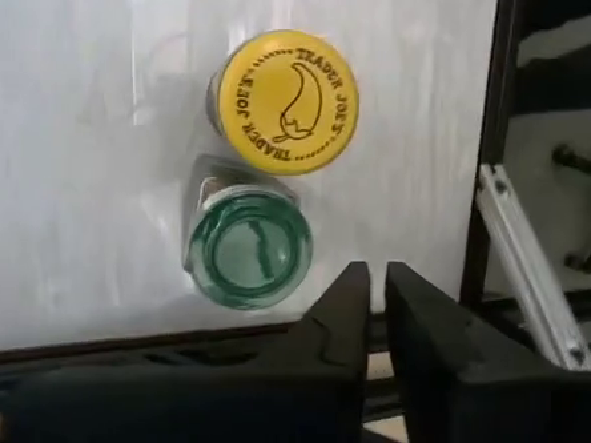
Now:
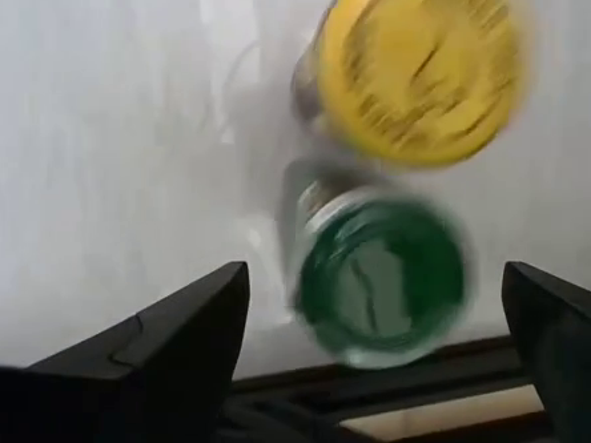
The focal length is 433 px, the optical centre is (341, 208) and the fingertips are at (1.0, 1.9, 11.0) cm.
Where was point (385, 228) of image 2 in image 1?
[255, 212]
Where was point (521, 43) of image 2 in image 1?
[353, 102]
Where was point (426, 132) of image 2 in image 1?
[286, 152]
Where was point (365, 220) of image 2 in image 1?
[241, 205]
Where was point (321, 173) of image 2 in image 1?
[220, 167]
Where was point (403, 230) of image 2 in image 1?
[268, 216]
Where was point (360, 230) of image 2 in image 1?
[235, 212]
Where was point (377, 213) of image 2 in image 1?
[251, 202]
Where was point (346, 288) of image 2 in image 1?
[224, 251]
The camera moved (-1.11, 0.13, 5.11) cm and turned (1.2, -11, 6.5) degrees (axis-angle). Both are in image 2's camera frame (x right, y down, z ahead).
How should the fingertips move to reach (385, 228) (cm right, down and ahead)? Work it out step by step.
Match in image 1: (255, 212)
Lens distortion: small
Without the rotation = (255, 212) rotated by (-1.2, 11, -6.5) degrees = (341, 226)
Shift in x = 341 - 385 = -44 px
Pixels from centre = 341 - 341 = 0 px
Depth = (focal length * move right - pixels from centre * move ahead) / shift = (433 * (-1.11) - 0 * 5.11) / (-44) = (-480.63 - 0) / (-44) = -480.63 / (-44) = 10.9 cm
Right of the camera = (x - centre x) * depth / focal length = (385 - 341) * 10.9 / 433 = 1.1 cm
Down from the camera = (y - centre y) * depth / focal length = (228 - 208) * 10.9 / 433 = 0.5 cm
Offset = (right, down, depth) - fingertips = (1.1, 0.5, 10.9) - (1.0, 1.9, 11.0) = (0.1, -1.4, -0.1) cm
Between the fingers? maybe
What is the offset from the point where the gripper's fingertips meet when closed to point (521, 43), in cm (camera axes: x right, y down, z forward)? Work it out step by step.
Match in image 1: (353, 102)
Lens distortion: small
Without the rotation = (353, 102) rotated by (-1.2, 11, -6.5) degrees = (425, 104)
Shift in x = 425 - 521 = -96 px
Pixels from centre = 425 - 341 = 84 px
Depth = (focal length * move right - pixels from centre * move ahead) / shift = (433 * (-1.11) - 84 * 5.11) / (-96) = (-480.63 - 429.24) / (-96) = -909.87 / (-96) = 9.5 cm
Right of the camera = (x - centre x) * depth / focal length = (521 - 341) * 9.5 / 433 = 3.9 cm
Down from the camera = (y - centre y) * depth / focal length = (43 - 208) * 9.5 / 433 = -3.6 cm
Offset = (right, down, depth) - fingertips = (3.9, -3.6, 9.5) - (1.0, 1.9, 11.0) = (2.9, -5.5, -1.5) cm
Between the fingers? no
